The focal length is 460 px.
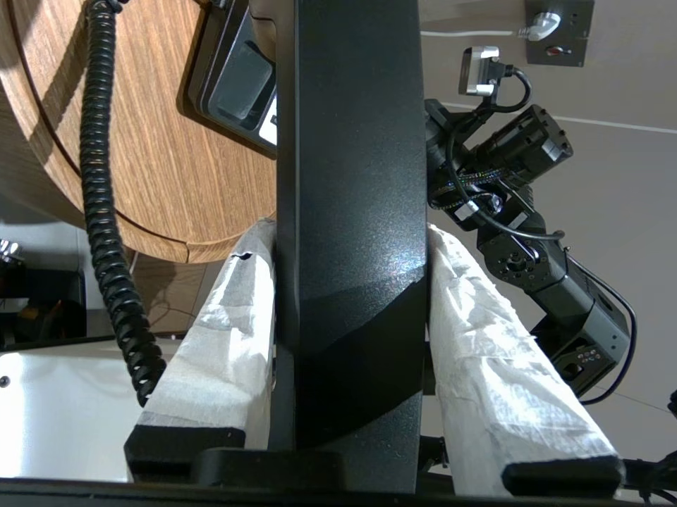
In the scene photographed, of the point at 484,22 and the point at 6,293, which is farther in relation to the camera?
the point at 484,22

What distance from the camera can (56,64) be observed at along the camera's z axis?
0.850ft

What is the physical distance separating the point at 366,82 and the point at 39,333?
0.724 m

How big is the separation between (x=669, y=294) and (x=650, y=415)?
0.685ft

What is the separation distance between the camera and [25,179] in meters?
0.294

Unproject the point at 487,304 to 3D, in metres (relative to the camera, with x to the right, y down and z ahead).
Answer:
(0.027, 0.010, 0.087)

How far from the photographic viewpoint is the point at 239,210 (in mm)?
432

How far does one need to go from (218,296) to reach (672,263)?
0.966 m

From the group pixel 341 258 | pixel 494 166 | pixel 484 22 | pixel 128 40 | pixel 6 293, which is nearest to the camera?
pixel 341 258

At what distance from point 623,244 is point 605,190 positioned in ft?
0.355

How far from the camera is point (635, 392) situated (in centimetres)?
82.9

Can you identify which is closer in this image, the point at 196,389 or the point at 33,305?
the point at 196,389

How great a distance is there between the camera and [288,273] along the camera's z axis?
99 mm

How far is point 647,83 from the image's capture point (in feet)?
2.552

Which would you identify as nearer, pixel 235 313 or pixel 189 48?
pixel 235 313

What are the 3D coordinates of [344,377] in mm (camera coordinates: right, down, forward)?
(1, 26, 99)

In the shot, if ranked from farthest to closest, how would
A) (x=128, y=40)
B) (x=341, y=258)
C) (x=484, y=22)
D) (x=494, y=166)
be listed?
(x=484, y=22) → (x=494, y=166) → (x=128, y=40) → (x=341, y=258)

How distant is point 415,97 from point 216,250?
336mm

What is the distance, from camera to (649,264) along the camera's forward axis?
855 mm

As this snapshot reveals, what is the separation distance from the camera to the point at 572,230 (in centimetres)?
92.1

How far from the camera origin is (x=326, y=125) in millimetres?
100

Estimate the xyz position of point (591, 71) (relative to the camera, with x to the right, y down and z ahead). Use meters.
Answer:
(0.416, -0.301, 0.794)

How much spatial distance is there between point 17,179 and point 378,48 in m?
0.303
